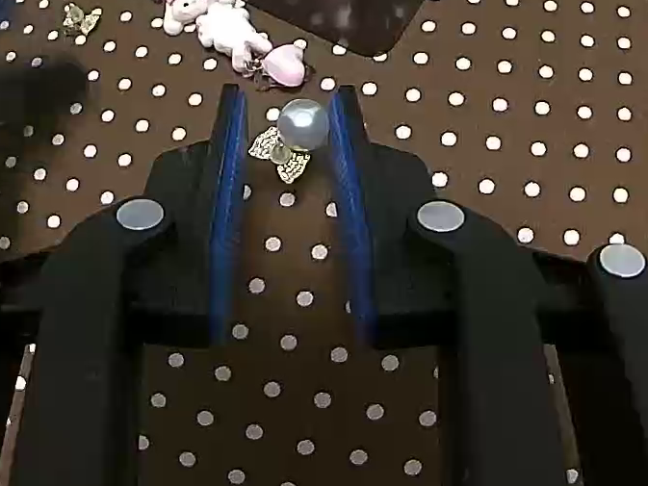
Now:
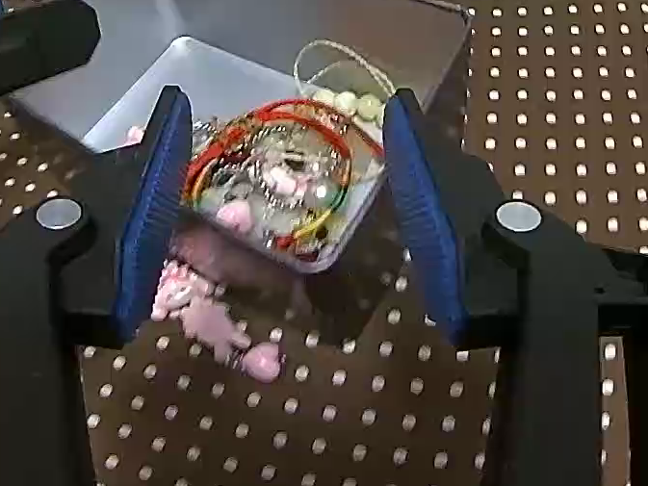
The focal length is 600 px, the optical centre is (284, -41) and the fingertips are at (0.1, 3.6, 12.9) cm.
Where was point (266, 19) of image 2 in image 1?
out of view
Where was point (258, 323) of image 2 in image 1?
[281, 31]
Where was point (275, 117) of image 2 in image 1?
out of view
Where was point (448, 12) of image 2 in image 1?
out of view
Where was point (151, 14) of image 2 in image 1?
out of view
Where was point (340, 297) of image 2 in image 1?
out of view
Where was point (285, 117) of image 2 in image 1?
out of view
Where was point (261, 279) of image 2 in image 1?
out of view
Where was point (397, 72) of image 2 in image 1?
out of view
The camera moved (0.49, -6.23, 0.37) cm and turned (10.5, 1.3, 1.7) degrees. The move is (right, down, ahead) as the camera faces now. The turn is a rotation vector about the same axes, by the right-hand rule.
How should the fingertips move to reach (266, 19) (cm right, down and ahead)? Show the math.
In image 1: out of view, so can't triangulate
Estimated depth ≈ 22.9 cm
Right of the camera = (x − centre x) × depth ÷ focal length = (266 − 284) × 22.9 ÷ 600 = -0.7 cm
Down from the camera = (y − centre y) × depth ÷ focal length = (19 − (-41)) × 22.9 ÷ 600 = 2.3 cm
Offset = (right, down, depth) − fingertips = (-0.7, 2.3, 22.9) − (0.1, 3.6, 12.9) = (-0.8, -1.3, 10.0) cm
Between the fingers? no
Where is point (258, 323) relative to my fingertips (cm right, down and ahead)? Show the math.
In image 1: (281, 31)
Lens distortion: too large to triangulate
Estimated depth ≈ 16.5 cm
Right of the camera ≈ -0.8 cm
Down from the camera ≈ 11.6 cm
Offset = (right, down, depth) − fingertips = (-0.8, 11.6, 16.5) − (0.1, 3.6, 12.9) = (-0.9, 8.0, 3.6) cm
Between the fingers? no
